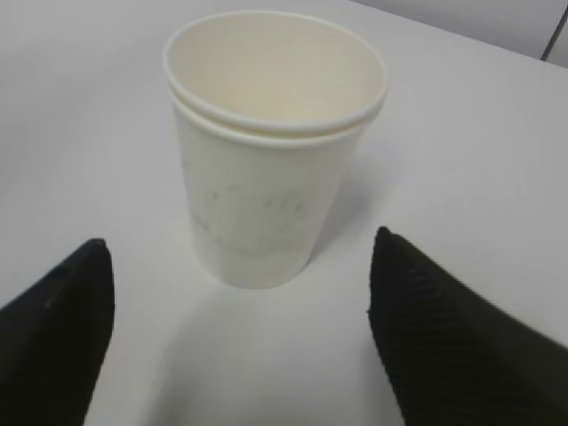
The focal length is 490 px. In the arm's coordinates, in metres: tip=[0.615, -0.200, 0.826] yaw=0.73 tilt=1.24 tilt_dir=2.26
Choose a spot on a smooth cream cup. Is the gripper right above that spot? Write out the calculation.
Smooth cream cup: at (271, 143)
Going straight down, the gripper lands at: (217, 386)
Error right in the picture ≈ 0.008 m
Error up in the picture ≈ 0.039 m
Picture right, in the arm's axes = (cos(yaw), sin(yaw)) = (cos(0.73), sin(0.73)) = (0.745, 0.667)
Picture up, in the arm's axes = (-sin(yaw), cos(yaw)) = (-0.667, 0.745)
Move = error right * picture right + error up * picture up = 0.008 * (0.745, 0.667) + 0.039 * (-0.667, 0.745) = (-0.020, 0.034) m
New position = tip + move = (0.615, -0.200) + (-0.020, 0.034) = (0.595, -0.166) m
Length of the move = sqrt((-0.020)^2 + 0.034^2) = 0.039 m
Lined up (within 0.02 m)? 0.039 >= 0.02, so no
